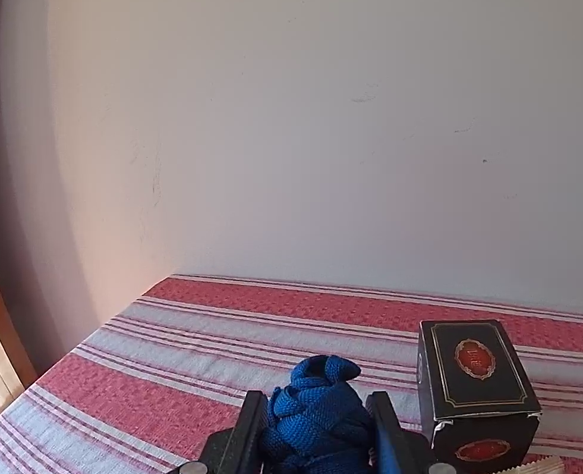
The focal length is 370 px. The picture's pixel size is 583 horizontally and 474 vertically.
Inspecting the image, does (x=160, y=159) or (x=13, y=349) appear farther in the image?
(x=13, y=349)

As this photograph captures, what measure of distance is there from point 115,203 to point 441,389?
46.0 cm

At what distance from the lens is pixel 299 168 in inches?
14.23

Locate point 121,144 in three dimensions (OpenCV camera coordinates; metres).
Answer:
(-0.219, -0.127, 0.430)

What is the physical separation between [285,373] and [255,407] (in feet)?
0.53

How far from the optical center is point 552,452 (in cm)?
14.2

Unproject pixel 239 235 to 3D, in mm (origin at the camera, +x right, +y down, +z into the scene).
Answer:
(-59, -3, 411)

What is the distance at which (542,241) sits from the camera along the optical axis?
29.1 cm

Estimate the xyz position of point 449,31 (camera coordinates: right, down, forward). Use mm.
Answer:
(133, -191, 267)

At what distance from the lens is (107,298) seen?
1.766 feet

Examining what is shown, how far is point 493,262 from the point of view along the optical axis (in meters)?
0.32

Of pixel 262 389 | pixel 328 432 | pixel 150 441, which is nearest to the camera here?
pixel 328 432

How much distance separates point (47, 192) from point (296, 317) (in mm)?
485

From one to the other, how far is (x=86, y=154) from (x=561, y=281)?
0.60 m

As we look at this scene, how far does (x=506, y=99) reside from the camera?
268 millimetres

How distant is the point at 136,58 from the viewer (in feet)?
1.25

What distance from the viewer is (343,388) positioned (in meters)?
0.10

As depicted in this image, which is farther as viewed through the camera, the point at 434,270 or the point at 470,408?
the point at 434,270

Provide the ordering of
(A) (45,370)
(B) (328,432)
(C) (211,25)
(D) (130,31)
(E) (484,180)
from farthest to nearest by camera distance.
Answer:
(A) (45,370), (D) (130,31), (C) (211,25), (E) (484,180), (B) (328,432)

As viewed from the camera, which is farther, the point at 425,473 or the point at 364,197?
the point at 364,197

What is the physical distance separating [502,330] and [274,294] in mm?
237

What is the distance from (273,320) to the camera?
32.6 cm

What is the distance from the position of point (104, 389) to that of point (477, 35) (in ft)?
1.41
